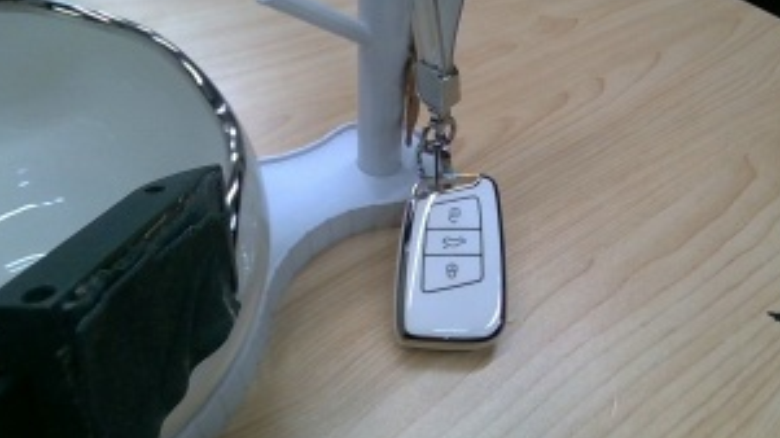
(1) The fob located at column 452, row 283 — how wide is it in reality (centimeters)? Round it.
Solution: It's about 4 cm across.
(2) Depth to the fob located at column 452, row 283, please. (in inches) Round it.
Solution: About 8 in.
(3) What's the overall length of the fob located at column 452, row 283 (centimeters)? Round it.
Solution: Probably 6 cm.
